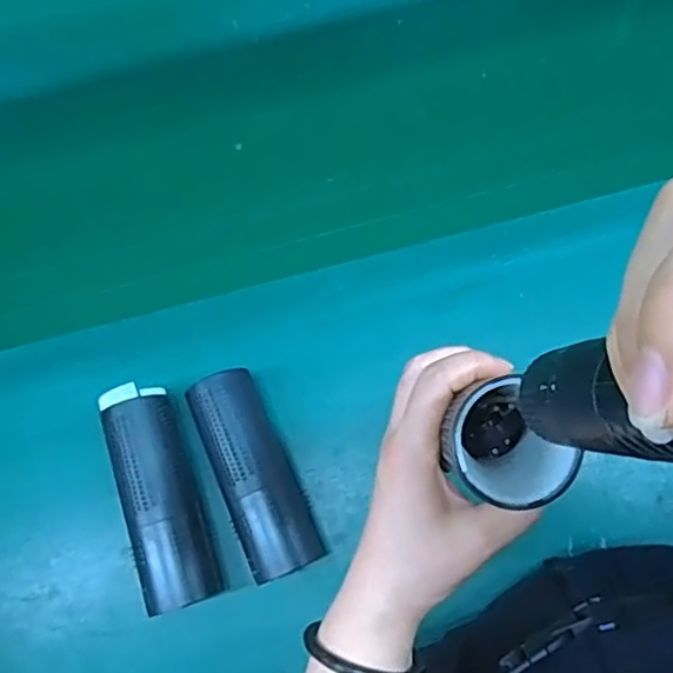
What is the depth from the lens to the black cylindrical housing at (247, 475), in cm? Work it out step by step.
Edge pixels: (218, 372), (294, 572)
Real size across the line of sight ≈ 17.0 cm
Size in pixels = √((294 - 218)² + (572 - 372)²) = 214 px
Focal length ≈ 700 px
Depth = focal length × real size / size in pixels = 700 × 17.0 / 214 = 55.6 cm
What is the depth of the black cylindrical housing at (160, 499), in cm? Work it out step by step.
Edge pixels: (131, 382), (188, 606)
Real size across the line of sight ≈ 18.2 cm
Size in pixels = √((188 - 131)² + (606 - 382)²) = 231 px
Depth = focal length × real size / size in pixels = 700 × 18.2 / 231 = 55.2 cm
